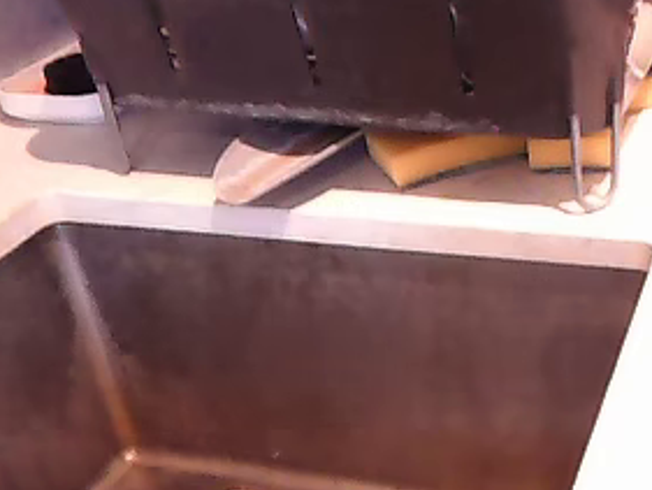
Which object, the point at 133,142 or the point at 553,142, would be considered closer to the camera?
the point at 553,142

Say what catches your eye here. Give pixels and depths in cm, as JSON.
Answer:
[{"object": "loaded dish rack", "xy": [344, 17], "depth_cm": 56.5}, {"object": "steel sink", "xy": [344, 342], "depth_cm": 65.9}]

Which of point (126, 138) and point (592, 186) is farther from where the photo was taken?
point (126, 138)

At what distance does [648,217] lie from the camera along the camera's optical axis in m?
0.558

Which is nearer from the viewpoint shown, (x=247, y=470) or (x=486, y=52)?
(x=486, y=52)

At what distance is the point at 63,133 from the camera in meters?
0.778

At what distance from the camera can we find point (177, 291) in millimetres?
696

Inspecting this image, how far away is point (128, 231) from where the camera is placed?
0.688m

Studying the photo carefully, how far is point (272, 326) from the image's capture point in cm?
67.7

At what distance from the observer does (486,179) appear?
2.057 feet

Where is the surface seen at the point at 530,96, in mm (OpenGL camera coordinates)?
(107, 78, -550)

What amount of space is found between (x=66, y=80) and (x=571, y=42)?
1.343 feet

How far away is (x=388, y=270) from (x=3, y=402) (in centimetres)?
25.5

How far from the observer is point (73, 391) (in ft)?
2.402

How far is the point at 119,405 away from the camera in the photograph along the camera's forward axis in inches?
30.14

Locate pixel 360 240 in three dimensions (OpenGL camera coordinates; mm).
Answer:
(20, 3, -617)

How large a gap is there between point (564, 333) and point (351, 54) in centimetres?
19.5

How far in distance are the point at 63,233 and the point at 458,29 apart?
0.305 meters
